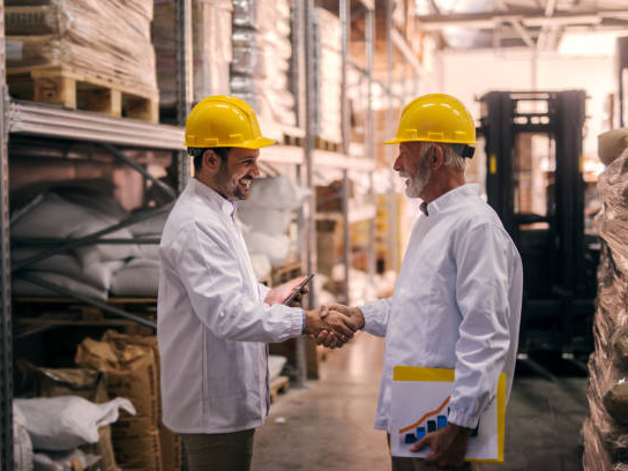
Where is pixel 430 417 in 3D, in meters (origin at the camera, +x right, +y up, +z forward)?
(0.37, -0.59, 2.29)

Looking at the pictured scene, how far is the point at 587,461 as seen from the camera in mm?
3787

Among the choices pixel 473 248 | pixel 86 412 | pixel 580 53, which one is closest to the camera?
pixel 473 248

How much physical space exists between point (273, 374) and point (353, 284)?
3.37 m

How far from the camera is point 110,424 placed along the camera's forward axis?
4078mm

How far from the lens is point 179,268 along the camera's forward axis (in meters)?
2.62

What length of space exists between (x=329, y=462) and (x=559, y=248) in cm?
362

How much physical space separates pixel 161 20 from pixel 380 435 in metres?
3.43

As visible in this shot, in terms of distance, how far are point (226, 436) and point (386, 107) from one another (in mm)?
10653

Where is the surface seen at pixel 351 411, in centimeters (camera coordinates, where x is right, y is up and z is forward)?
(32, -148, 600)

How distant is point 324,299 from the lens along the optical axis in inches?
324

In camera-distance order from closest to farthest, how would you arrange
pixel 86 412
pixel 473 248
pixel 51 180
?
pixel 473 248
pixel 86 412
pixel 51 180

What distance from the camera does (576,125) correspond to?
6979 mm

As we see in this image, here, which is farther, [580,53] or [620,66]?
[580,53]

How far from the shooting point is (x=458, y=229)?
2314 millimetres

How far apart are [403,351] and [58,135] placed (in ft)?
6.61

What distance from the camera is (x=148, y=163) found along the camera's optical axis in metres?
6.70

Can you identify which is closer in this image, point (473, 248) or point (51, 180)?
point (473, 248)

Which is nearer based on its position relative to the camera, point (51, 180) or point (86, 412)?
point (86, 412)

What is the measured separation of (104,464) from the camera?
378cm

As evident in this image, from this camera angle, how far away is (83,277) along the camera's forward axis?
453cm

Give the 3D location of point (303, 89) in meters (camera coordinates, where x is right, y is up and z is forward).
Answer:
(-0.11, 1.45, 7.10)

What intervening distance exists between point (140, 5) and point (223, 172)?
1.88m
